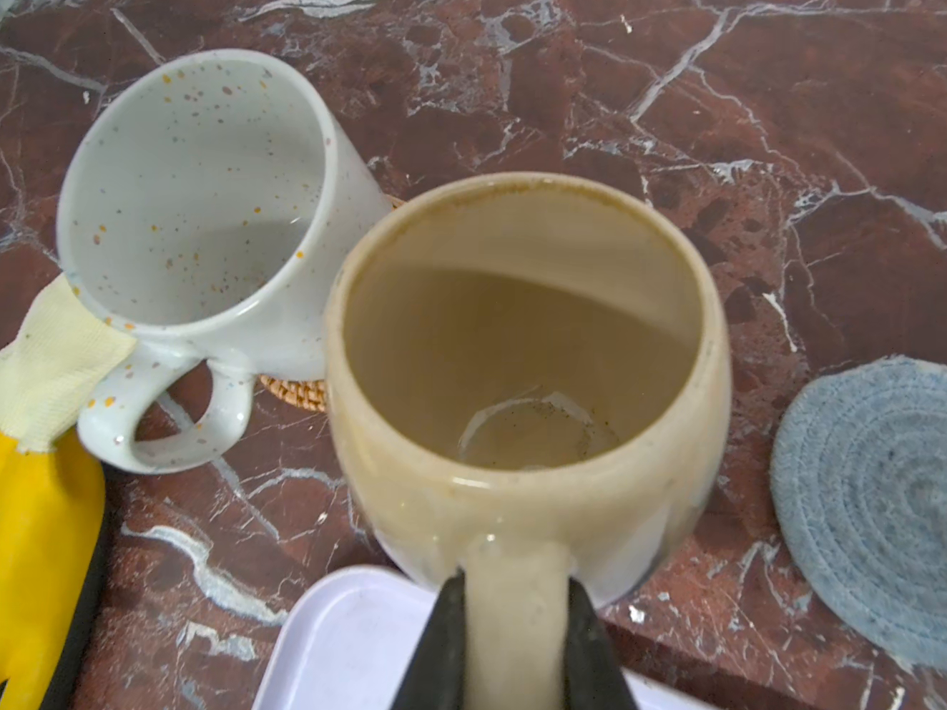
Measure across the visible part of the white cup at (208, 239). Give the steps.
Physical size ≈ 12.4 cm
Edge pixels: (117, 465), (280, 62)
Apparent size = √((280 − 117)² + (465 − 62)²) = 435 px
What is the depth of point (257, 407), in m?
0.233
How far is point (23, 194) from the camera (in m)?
0.283
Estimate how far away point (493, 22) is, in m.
0.275
